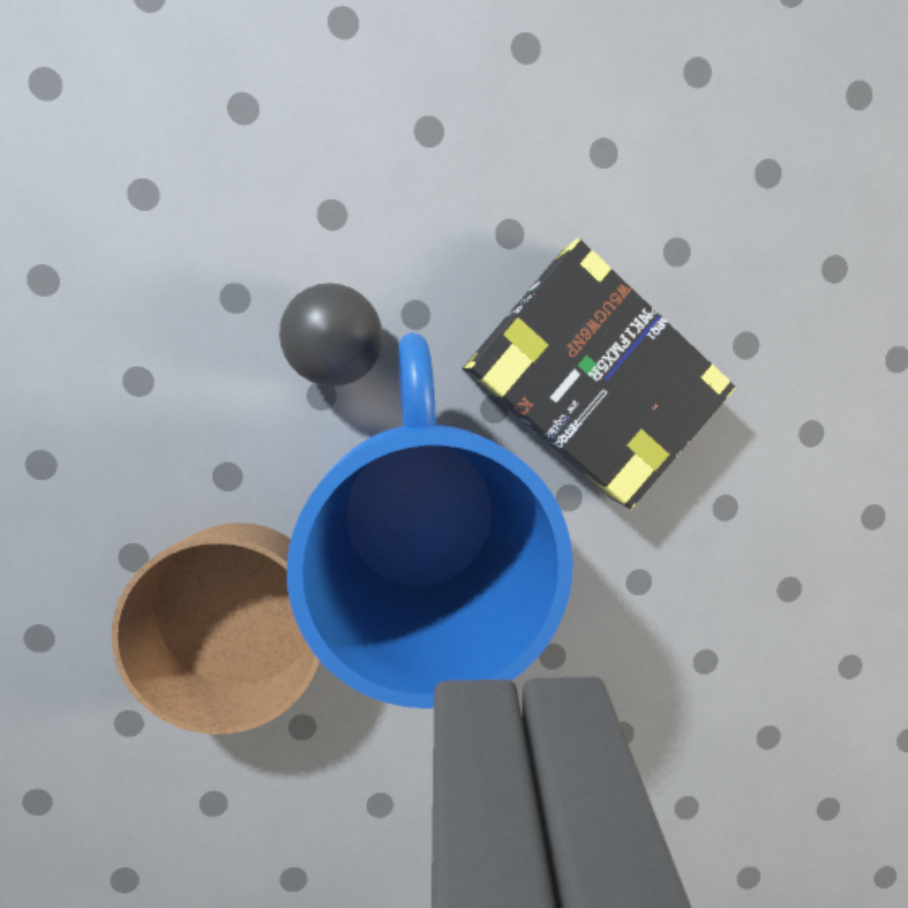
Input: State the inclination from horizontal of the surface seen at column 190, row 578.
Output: 0 deg
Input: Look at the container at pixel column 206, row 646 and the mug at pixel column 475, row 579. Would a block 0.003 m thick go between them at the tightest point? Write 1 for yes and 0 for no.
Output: 1
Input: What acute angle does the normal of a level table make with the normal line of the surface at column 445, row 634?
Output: 86 deg
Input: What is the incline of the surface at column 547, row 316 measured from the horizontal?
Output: 0 deg
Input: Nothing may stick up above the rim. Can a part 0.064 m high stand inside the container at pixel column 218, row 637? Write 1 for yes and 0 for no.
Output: 0
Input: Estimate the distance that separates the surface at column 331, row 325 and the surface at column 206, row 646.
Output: 0.151 m
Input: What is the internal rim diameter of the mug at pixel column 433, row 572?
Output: 0.079 m
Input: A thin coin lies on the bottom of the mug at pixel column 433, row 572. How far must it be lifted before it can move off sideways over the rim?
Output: 0.084 m
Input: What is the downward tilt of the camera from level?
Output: 81 deg
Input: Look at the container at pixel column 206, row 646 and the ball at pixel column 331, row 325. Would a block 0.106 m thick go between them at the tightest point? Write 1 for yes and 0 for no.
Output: 0
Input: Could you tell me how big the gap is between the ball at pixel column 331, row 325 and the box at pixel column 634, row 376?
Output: 0.035 m
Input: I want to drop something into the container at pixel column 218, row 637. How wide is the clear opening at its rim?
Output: 0.073 m
